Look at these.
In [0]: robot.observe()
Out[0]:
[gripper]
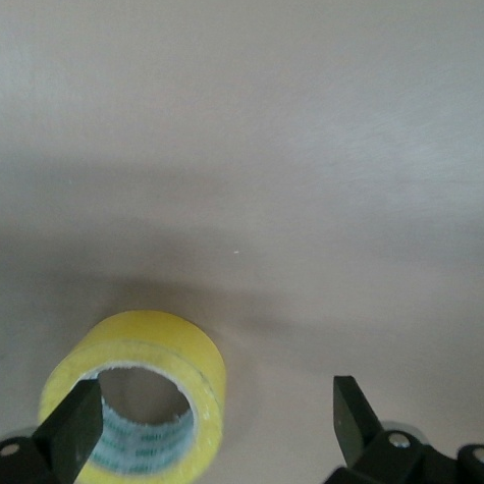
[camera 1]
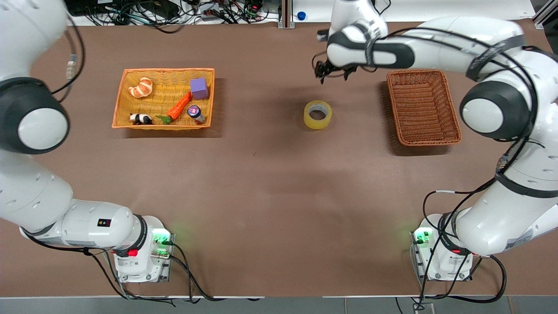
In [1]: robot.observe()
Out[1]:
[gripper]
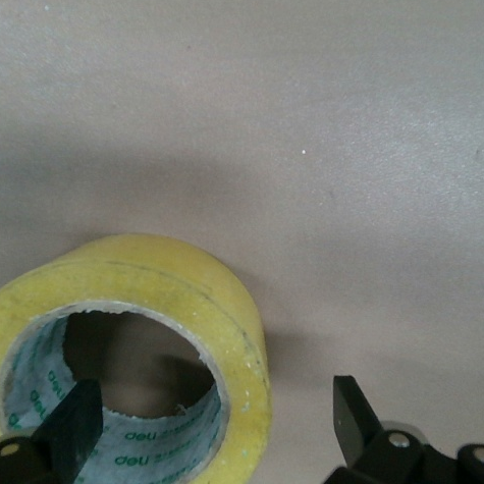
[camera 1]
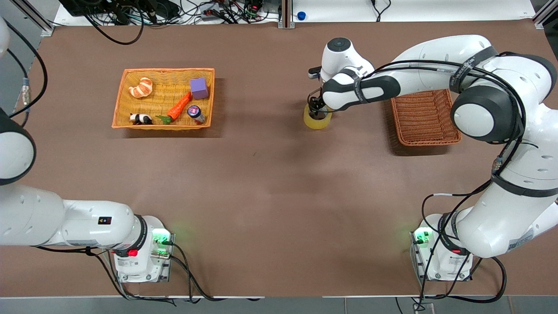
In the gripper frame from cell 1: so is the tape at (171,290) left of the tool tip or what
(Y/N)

Y

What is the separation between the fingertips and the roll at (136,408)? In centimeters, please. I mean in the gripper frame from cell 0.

~15.6 cm

